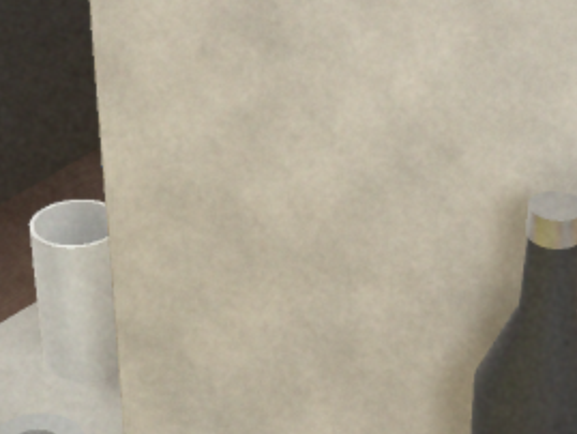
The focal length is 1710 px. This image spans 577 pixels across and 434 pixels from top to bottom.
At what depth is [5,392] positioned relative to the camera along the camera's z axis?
4.089ft

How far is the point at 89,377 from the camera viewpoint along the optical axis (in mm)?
1254

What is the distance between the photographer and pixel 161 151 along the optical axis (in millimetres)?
1029

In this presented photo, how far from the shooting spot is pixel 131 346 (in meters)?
1.119

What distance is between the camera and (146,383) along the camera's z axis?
44.47 inches

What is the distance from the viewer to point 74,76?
171.2 centimetres

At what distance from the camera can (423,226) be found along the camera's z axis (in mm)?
973

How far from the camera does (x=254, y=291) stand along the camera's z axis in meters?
1.051

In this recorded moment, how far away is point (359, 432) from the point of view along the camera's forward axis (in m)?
1.071
